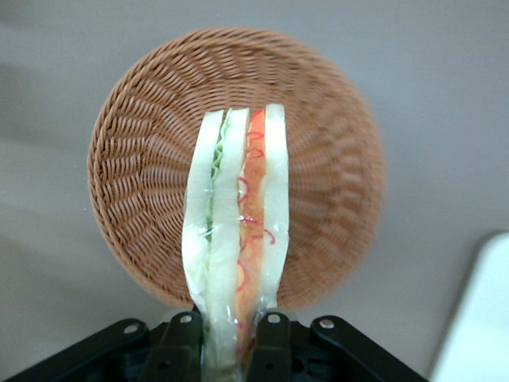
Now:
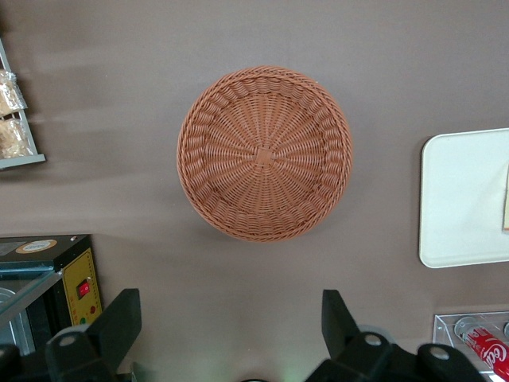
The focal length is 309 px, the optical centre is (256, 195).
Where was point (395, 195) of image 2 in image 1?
[417, 300]
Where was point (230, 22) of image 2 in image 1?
out of view
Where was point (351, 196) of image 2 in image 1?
[350, 281]
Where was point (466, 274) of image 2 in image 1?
out of view
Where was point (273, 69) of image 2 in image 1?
[287, 45]
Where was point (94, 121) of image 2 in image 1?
out of view
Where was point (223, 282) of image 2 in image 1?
hidden
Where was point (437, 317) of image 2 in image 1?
out of view
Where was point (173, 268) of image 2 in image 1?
[60, 300]
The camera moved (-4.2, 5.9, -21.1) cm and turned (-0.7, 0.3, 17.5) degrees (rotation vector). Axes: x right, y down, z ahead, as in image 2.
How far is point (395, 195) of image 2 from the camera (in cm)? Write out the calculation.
In image 1: (417, 300)
Lens distortion: small
With the camera's turn undone = (417, 300) rotated by (0.7, -0.3, -17.5) degrees = (438, 243)
Disparity in y = 243 - 195 = 48 px
Pixels from centre = 243 - 195 = 48 px
Depth = (focal length * move down - pixels from centre * move ahead) / disparity = (309 * 5.9 - 48 * (-21.1)) / 48 = (1823.1 - (-1012.8)) / 48 = 2835.9 / 48 = 59.1 cm
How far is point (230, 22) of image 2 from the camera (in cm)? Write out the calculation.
In image 1: out of view, so can't triangulate
Depth ~ 51.6 cm
